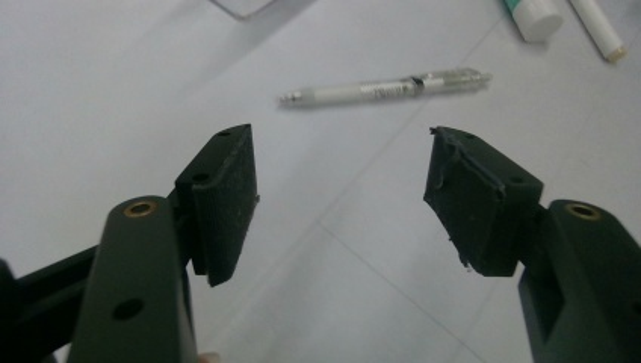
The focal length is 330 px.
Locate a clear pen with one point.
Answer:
(386, 88)

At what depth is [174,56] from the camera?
8.80 inches

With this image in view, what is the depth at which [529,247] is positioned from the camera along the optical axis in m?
0.08

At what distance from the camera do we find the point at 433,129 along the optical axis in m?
0.12

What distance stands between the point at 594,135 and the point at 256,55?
23.5 centimetres

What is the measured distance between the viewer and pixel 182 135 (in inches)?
7.76

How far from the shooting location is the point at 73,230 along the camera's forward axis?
16.8 centimetres

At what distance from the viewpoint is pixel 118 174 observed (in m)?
0.18

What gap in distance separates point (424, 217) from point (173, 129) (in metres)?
0.16

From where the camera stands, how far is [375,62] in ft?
0.76

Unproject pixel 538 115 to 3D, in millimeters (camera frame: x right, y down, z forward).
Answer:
(148, -45, 221)

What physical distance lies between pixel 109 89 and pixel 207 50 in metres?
0.07

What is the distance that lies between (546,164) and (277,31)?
0.20 m

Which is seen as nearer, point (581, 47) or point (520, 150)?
point (520, 150)

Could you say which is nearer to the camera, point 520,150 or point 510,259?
point 510,259

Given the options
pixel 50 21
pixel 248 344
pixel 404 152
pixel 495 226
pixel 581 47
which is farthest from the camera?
pixel 581 47

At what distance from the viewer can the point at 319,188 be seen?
0.19 meters

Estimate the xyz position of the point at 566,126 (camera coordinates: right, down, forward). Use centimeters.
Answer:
(16.5, -3.7, 21.9)
